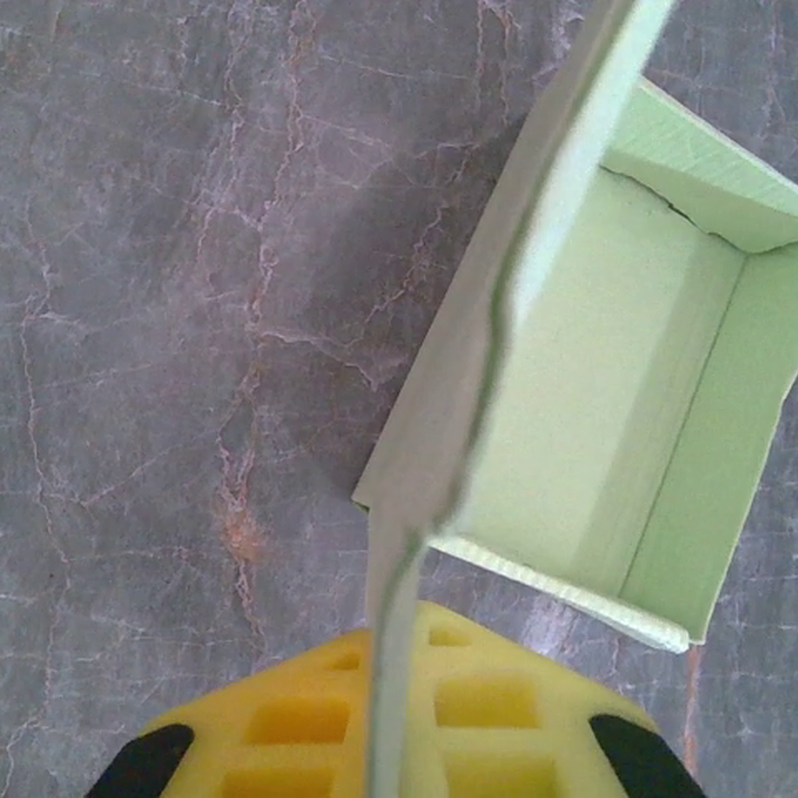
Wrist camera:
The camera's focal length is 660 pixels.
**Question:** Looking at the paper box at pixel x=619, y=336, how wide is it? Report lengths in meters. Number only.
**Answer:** 0.11

